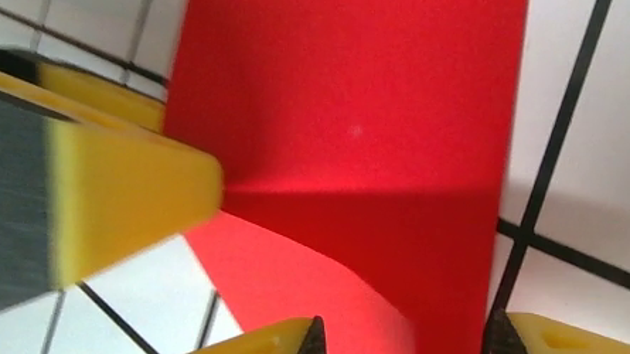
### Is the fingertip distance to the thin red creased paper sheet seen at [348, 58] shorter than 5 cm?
Nope

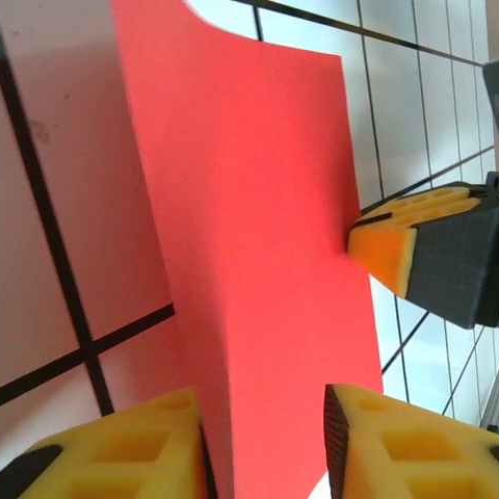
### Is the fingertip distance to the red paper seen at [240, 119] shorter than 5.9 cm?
Nope

